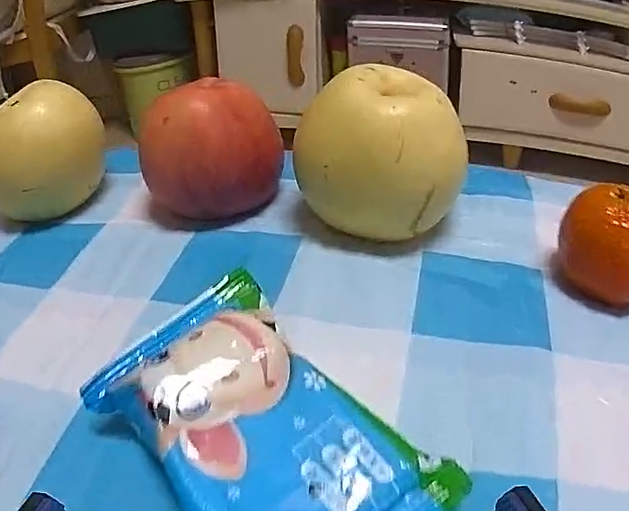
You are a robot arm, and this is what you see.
the spot at pixel x=297, y=212 to the spot at pixel x=183, y=326 depth separation - 9.9 centimetres
the spot at pixel x=163, y=179 z-depth - 26.0 centimetres
camera-to-spot at pixel x=396, y=260 distance - 24.7 centimetres
viewer distance to the spot at pixel x=551, y=314 - 21.5 centimetres
spatial distance the spot at pixel x=551, y=314 to the spot at pixel x=183, y=326 - 14.6 centimetres
camera-to-spot at pixel x=27, y=78 distance - 123.3 centimetres
the spot at pixel x=418, y=68 z-depth - 113.7 centimetres
